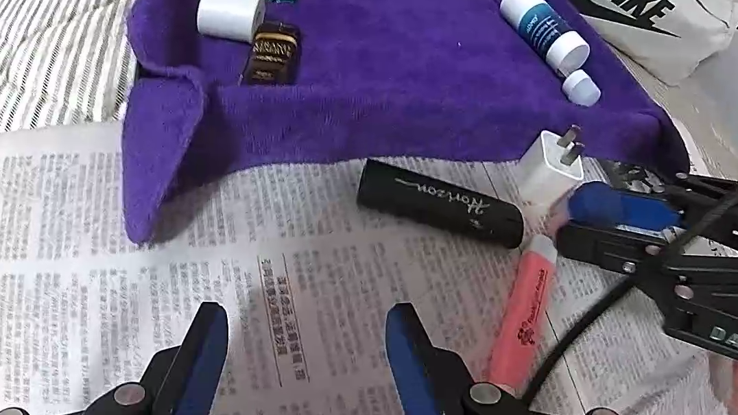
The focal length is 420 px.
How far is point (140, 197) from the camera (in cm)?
14.2
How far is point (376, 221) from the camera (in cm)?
17.8
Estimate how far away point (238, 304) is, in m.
0.15
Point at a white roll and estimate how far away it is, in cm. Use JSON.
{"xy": [230, 12], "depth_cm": 20.3}
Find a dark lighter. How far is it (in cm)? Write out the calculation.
Location: (273, 63)
Edge pixels: (250, 50), (298, 61)
Size in the image = √((298 - 250)² + (61 - 50)²) = 49 px
Real size ≈ 2.5 cm
Distance from the camera = focal length × real size / size in the image = 420 × 2.5 / 49 = 21.4 cm
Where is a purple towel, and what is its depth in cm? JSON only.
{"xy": [383, 60], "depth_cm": 23.2}
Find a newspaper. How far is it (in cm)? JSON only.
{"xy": [108, 252], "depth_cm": 15.1}
